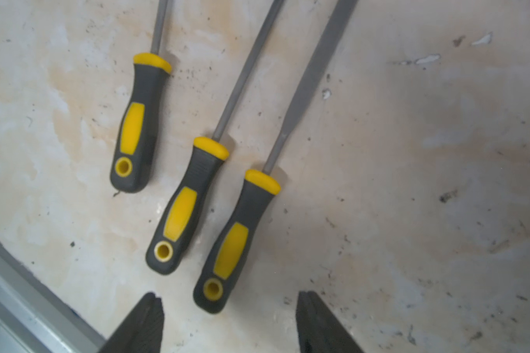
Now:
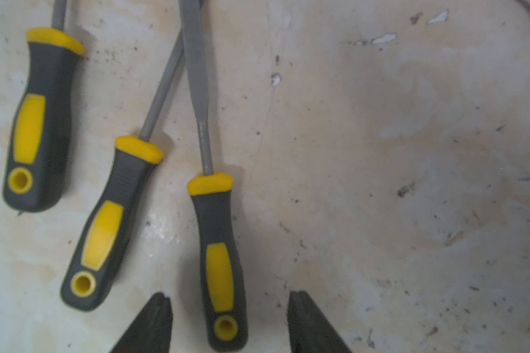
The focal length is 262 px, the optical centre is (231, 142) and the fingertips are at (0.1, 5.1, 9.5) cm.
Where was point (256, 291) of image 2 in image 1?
[302, 278]
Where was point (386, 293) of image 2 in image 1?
[427, 292]
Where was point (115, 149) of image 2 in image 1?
[193, 147]
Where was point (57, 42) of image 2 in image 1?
[155, 64]
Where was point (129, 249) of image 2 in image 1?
[198, 227]
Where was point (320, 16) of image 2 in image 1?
[368, 41]
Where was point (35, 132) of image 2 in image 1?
[136, 131]
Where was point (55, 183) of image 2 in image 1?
[145, 172]
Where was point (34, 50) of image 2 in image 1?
[137, 69]
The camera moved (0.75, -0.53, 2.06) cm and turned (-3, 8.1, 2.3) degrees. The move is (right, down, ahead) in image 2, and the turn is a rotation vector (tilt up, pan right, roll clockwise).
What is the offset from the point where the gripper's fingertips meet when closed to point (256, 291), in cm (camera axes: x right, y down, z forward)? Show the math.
Match in image 1: (302, 278)
Lens distortion: small
With the camera's turn undone = (302, 278) rotated by (3, -8.1, -2.3) degrees = (267, 255)
Disparity in y = 255 - 291 = -36 px
Pixels from centre = 255 - 142 = 113 px
Depth = (focal length * move down - pixels from centre * move ahead) / disparity = (262 * (-0.53) - 113 * 2.06) / (-36) = (-138.86 - 232.78) / (-36) = -371.64 / (-36) = 10.3 cm
Right of the camera ≈ 1.0 cm
Down from the camera ≈ 5.4 cm
Offset = (right, down, depth) - fingertips = (1.0, 5.4, 10.3) - (0.1, 5.1, 9.5) = (0.9, 0.3, 0.8) cm
Between the fingers? maybe
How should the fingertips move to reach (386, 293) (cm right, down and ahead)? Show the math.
Match in image 1: (427, 292)
Lens distortion: small
With the camera's turn undone = (427, 292) rotated by (3, -8.1, -2.3) degrees = (375, 256)
Disparity in y = 256 - 293 = -37 px
Pixels from centre = 256 - 142 = 114 px
Depth = (focal length * move down - pixels from centre * move ahead) / disparity = (262 * (-0.53) - 114 * 2.06) / (-37) = (-138.86 - 234.84) / (-37) = -373.7 / (-37) = 10.1 cm
Right of the camera ≈ 6.0 cm
Down from the camera ≈ 5.4 cm
Offset = (right, down, depth) - fingertips = (6.0, 5.4, 10.1) - (0.1, 5.1, 9.5) = (5.9, 0.3, 0.6) cm
Between the fingers? no
